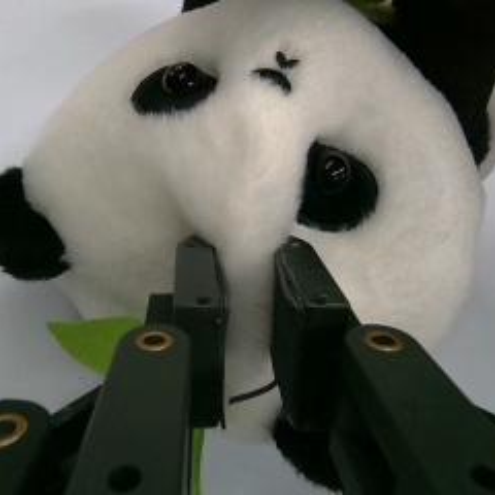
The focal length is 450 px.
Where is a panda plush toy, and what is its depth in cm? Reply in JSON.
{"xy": [306, 118], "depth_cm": 12.1}
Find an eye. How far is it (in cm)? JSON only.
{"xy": [339, 186], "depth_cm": 11.1}
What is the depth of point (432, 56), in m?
0.13
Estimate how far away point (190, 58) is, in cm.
10.7
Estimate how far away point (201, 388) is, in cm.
8.0
